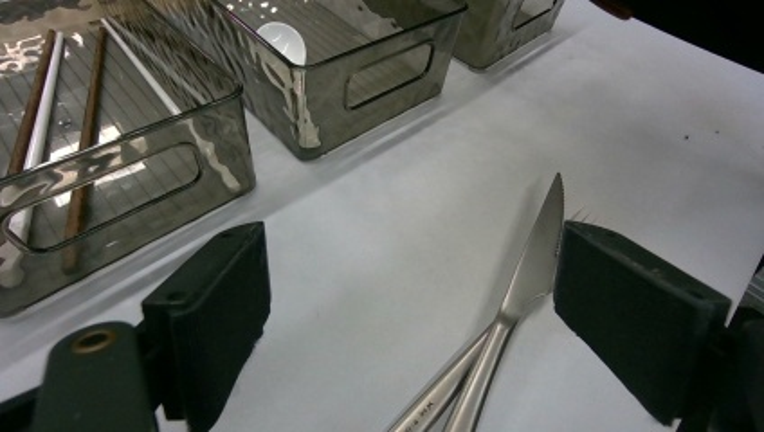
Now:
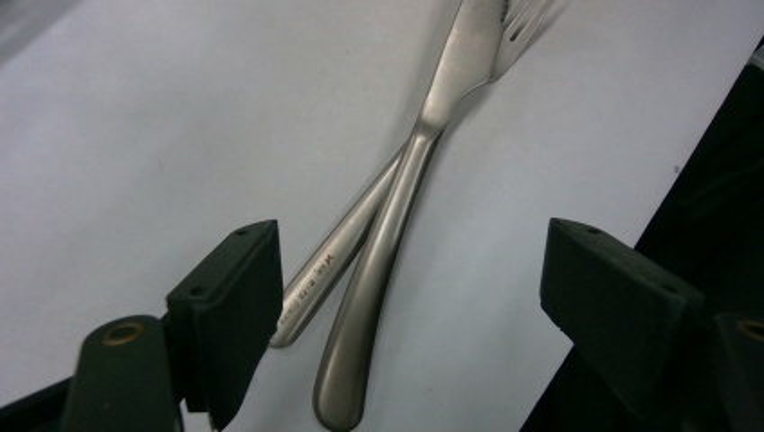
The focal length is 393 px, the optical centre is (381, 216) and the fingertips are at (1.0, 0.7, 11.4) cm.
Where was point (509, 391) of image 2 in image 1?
out of view
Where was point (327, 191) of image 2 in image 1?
[430, 351]
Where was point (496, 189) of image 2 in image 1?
[554, 373]
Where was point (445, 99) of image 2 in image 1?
[518, 300]
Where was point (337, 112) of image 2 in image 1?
[440, 297]
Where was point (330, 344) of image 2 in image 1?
out of view
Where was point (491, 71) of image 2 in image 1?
[548, 286]
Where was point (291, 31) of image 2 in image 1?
[412, 240]
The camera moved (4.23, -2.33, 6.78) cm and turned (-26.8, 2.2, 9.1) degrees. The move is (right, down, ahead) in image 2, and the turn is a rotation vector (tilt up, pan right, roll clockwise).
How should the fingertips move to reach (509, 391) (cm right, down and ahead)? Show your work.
Match in image 1: out of view, so can't triangulate
Estimated depth ≈ 14.5 cm
Right of the camera = (x - centre x) · depth / focal length = (509 - 381) · 14.5 / 393 = 4.7 cm
Down from the camera = (y - centre y) · depth / focal length = (391 - 216) · 14.5 / 393 = 6.5 cm
Offset = (right, down, depth) - fingertips = (4.7, 6.5, 14.5) - (1.0, 0.7, 11.4) = (3.7, 5.8, 3.1) cm
Would closing now pinch that exact spot? no
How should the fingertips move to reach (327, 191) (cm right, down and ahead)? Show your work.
Match in image 1: (430, 351)
Lens distortion: small
With the camera's turn undone = (430, 351) rotated by (26.8, -2.2, -9.1) degrees = (418, 155)
Parallax in x = 418 - 327 = 91 px
Pixels from centre = 418 - 381 = 37 px
Depth = (focal length · move right - pixels from centre · move ahead) / parallax = (393 · 4.23 - 37 · 6.78) / 91 = (1662.39 - 250.86) / 91 = 1411.53 / 91 = 15.5 cm
Right of the camera = (x - centre x) · depth / focal length = (327 - 381) · 15.5 / 393 = -2.1 cm
Down from the camera = (y - centre y) · depth / focal length = (191 - 216) · 15.5 / 393 = -1.0 cm
Offset = (right, down, depth) - fingertips = (-2.1, -1.0, 15.5) - (1.0, 0.7, 11.4) = (-3.1, -1.7, 4.1) cm
Would closing now pinch that exact spot? no
